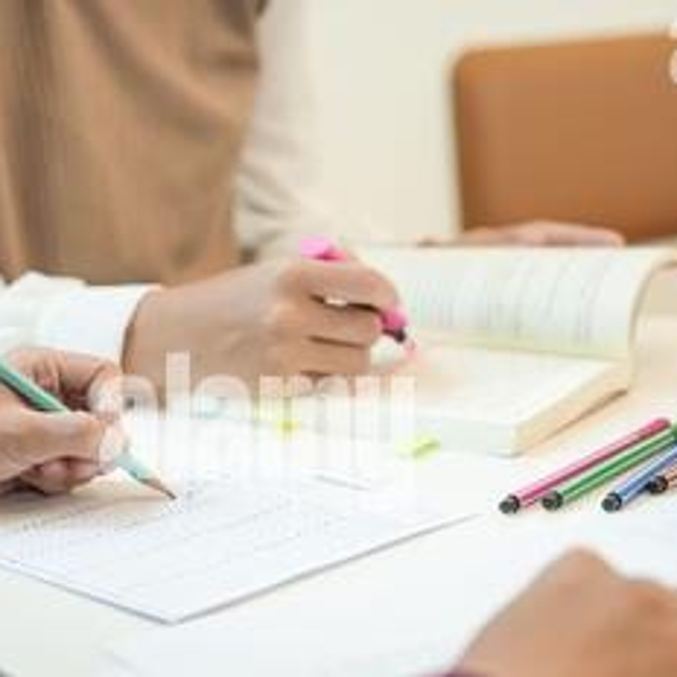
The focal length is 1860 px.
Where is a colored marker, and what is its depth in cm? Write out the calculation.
Location: (579, 468)
Edge pixels: (500, 509), (669, 421)
Size in the image = sqrt((669 - 500)**2 + (509 - 421)**2) = 191 px
Physical size ~ 9.6 cm
Distance from the camera = focal length * physical size / size in the image = 1860 * 9.6 / 191 = 93.5 cm
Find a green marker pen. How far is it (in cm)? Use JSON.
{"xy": [623, 462], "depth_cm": 99.2}
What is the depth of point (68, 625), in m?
0.838
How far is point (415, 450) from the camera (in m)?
1.043
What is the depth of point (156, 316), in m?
1.156
